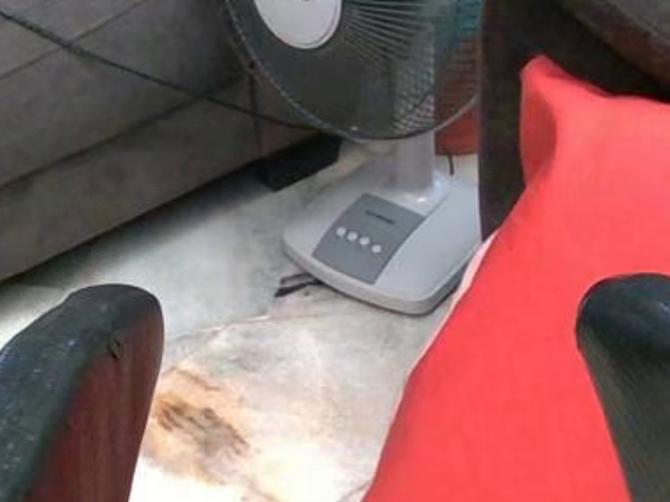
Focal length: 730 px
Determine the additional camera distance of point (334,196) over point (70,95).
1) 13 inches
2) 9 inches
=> 2
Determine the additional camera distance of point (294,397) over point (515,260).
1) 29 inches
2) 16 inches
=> 2
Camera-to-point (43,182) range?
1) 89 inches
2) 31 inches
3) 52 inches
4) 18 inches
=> 2
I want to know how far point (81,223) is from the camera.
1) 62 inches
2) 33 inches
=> 2
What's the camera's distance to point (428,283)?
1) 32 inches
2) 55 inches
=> 1
